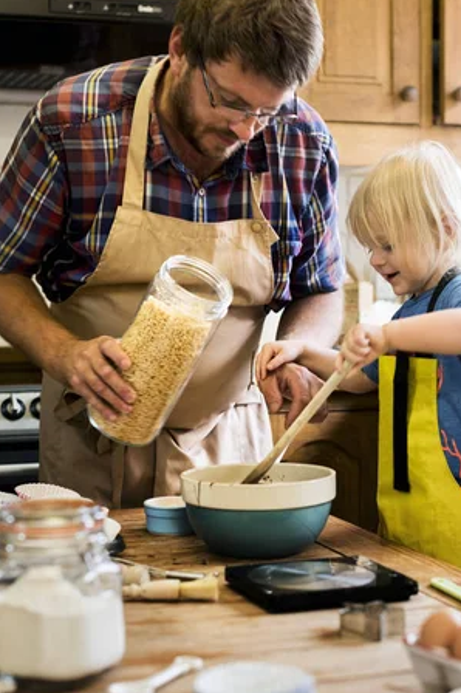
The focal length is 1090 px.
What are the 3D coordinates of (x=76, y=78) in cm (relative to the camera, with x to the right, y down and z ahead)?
(-23, -40, 163)

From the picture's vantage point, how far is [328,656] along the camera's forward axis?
0.85 m

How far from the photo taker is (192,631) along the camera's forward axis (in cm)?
93

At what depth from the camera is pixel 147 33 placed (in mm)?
2673

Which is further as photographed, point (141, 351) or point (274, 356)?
point (274, 356)

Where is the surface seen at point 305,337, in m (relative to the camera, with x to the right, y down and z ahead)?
(0.12, -0.01, 1.73)

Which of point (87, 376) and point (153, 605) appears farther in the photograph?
point (87, 376)

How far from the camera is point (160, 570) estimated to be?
1.11 meters

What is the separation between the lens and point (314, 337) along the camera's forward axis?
1.73 m

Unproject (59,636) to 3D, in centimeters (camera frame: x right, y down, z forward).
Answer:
(-12, 20, 77)

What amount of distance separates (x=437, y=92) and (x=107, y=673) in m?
2.44

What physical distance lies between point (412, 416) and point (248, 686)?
85cm

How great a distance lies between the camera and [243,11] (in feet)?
4.43

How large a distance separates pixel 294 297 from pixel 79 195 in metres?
0.42

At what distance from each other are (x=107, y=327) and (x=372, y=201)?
46cm

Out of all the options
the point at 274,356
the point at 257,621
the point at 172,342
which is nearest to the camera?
the point at 257,621

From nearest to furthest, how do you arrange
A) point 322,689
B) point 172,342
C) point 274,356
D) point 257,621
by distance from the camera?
point 322,689 → point 257,621 → point 172,342 → point 274,356

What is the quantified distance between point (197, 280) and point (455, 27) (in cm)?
171

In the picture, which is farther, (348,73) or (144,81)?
(348,73)

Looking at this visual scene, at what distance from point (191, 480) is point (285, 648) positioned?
354 mm

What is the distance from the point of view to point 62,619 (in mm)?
765

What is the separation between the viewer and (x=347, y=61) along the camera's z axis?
287 centimetres

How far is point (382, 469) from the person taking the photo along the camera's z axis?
155 centimetres
